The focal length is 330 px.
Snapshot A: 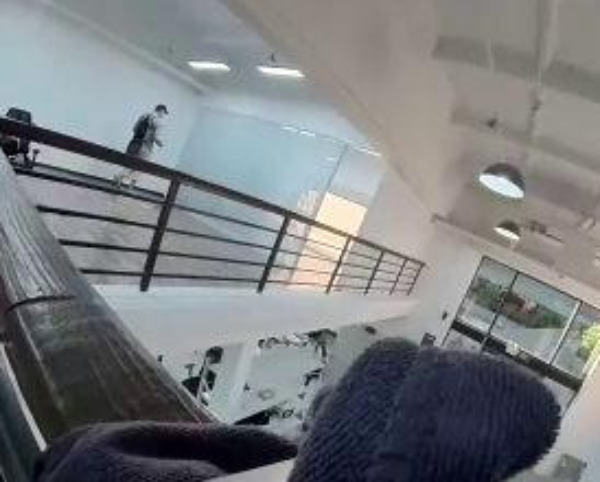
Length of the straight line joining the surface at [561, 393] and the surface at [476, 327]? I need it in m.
2.47 metres.

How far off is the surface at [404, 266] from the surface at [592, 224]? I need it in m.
3.70 metres.

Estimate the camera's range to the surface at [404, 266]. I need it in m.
6.39 metres.

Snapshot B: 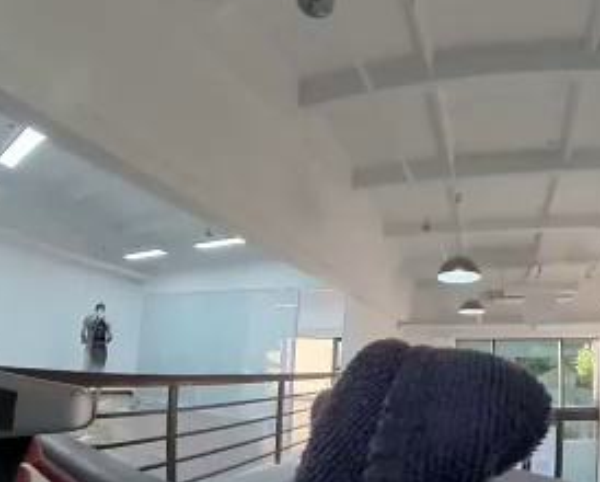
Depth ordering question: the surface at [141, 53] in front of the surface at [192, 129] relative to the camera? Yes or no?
Yes.

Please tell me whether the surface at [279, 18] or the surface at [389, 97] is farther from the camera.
The surface at [389, 97].

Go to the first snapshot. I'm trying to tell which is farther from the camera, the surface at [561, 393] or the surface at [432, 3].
The surface at [561, 393].

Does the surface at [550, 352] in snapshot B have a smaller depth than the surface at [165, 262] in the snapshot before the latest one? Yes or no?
No.

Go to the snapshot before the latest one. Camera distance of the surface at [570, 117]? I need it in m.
3.16 metres.

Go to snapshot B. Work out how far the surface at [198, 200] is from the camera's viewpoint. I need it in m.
2.35 metres.

